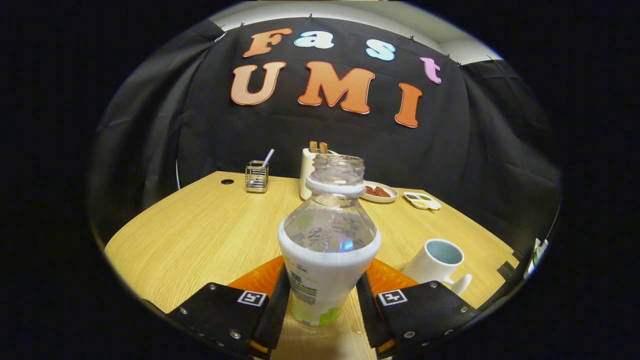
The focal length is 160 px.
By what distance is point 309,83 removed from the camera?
608 mm

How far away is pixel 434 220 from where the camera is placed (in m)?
0.42

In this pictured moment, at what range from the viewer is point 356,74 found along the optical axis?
1.995ft

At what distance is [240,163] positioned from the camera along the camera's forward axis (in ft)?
2.35

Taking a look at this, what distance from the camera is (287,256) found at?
0.09m

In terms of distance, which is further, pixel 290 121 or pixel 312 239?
pixel 290 121

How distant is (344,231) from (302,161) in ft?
1.27

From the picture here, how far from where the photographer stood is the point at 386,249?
0.28m

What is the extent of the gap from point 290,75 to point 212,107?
0.43 m

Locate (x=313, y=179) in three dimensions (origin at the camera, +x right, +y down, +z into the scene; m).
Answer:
(-0.006, -0.004, 0.092)

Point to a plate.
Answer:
(380, 192)

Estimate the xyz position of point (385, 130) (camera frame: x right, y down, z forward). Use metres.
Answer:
(0.301, -0.312, 0.720)

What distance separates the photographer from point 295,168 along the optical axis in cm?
74.1

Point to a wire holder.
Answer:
(256, 176)

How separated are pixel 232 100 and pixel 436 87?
3.983ft

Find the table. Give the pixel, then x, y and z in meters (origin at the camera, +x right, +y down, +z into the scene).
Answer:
[200, 225], at (-0.247, 0.089, 0.250)

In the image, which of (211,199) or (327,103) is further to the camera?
(327,103)

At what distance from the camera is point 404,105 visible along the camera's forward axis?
690 mm

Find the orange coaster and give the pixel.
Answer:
(387, 276)

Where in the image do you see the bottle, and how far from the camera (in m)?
(327, 250), 0.079 m

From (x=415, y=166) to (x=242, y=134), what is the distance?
3.005 feet

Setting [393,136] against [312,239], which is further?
[393,136]

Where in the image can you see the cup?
(437, 260)
